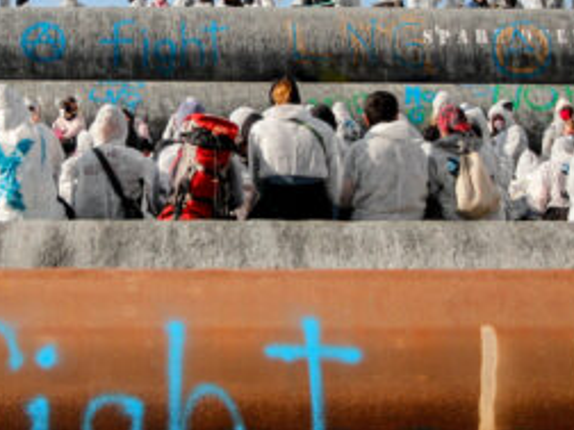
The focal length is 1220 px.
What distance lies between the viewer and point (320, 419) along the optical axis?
360cm

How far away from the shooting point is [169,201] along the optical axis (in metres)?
6.37

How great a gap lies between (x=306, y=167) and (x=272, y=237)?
1.66 meters

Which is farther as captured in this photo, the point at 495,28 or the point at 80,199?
the point at 495,28

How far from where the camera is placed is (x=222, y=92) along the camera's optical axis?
12685 millimetres

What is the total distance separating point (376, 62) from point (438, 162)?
693cm

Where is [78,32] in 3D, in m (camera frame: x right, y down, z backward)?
(-2.25, -1.96, -13.09)

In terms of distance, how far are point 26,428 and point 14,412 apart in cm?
6

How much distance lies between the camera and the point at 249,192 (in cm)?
626

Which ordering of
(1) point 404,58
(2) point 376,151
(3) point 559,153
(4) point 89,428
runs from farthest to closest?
(1) point 404,58 > (3) point 559,153 > (2) point 376,151 > (4) point 89,428

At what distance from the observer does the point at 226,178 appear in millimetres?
6101

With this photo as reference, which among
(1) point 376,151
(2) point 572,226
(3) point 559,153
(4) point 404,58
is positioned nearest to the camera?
(2) point 572,226

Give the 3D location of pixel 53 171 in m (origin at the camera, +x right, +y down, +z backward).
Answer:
(-1.22, -0.23, -6.32)

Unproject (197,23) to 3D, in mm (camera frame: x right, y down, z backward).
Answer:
(-984, -2075, -13299)

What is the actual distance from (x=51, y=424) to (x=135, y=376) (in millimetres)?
287

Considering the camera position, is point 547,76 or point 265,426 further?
point 547,76

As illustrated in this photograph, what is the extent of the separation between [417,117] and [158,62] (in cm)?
283

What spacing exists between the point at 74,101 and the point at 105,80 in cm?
196

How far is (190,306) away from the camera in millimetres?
3750

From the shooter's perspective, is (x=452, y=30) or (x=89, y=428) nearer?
(x=89, y=428)

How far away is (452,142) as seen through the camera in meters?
7.24

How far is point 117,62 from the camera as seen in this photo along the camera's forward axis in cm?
1307

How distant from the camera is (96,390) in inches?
141
